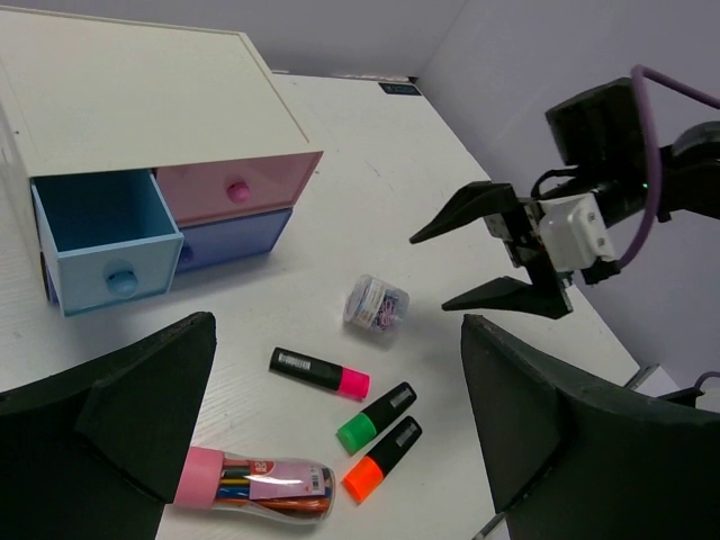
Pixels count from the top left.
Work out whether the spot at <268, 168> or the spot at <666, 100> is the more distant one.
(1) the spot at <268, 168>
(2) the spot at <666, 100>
(2) the spot at <666, 100>
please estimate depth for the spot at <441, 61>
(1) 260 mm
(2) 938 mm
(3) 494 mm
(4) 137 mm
(2) 938 mm
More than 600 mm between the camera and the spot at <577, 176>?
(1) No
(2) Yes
(1) No
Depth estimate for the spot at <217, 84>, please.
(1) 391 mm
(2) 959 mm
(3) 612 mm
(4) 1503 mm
(1) 391 mm
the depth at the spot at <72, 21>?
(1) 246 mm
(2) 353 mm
(2) 353 mm
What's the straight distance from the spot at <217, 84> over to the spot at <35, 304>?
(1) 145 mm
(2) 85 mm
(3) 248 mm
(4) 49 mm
(3) 248 mm
